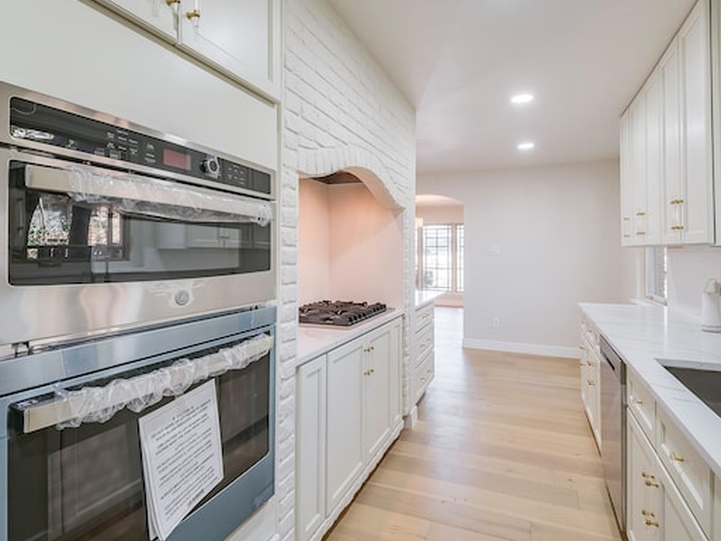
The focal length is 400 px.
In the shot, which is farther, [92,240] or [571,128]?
[571,128]

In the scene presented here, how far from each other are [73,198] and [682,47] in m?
2.68

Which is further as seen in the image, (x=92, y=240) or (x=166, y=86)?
(x=166, y=86)

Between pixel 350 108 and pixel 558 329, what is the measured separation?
4.39m

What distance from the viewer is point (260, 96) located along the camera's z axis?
51.6 inches

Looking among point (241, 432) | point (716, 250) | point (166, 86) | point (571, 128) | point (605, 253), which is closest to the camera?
point (166, 86)

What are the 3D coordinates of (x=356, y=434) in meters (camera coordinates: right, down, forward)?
(-0.02, 0.88, 2.18)

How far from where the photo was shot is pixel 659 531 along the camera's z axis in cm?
138

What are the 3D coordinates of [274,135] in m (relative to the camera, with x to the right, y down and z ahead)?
(-0.29, -0.47, 1.38)

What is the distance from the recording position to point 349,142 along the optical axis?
2.08 meters

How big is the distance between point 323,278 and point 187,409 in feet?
6.85

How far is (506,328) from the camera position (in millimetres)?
5462

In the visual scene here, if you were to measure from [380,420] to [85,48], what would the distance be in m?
2.32

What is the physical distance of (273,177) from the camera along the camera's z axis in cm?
135

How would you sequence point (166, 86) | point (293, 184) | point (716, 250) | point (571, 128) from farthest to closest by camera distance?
1. point (571, 128)
2. point (716, 250)
3. point (293, 184)
4. point (166, 86)

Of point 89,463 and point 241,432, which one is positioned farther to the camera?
point 241,432

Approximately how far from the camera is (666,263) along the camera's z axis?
329cm

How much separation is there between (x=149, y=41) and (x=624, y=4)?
2.07 m

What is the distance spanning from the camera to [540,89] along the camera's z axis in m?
2.77

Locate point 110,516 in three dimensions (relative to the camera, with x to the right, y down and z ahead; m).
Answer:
(-0.51, 0.50, 0.85)

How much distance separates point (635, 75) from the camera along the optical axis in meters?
2.51

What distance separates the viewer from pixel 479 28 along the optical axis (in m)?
2.01

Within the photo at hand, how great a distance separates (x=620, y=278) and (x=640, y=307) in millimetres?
1820
